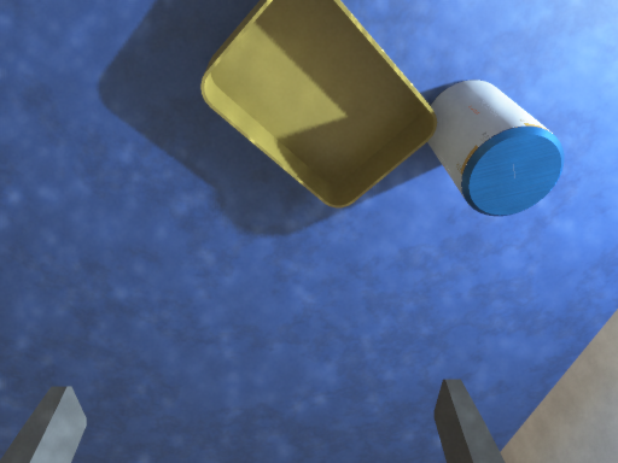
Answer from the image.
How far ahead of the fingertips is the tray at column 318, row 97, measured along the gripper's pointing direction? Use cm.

~31.2 centimetres

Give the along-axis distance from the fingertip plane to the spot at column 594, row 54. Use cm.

~32.2 centimetres

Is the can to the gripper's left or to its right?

right

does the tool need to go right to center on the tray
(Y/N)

Y

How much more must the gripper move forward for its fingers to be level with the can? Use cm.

~20.9 centimetres

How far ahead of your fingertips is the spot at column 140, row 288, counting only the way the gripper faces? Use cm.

~31.3 centimetres

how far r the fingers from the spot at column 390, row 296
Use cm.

~43.6 centimetres

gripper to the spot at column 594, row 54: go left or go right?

right

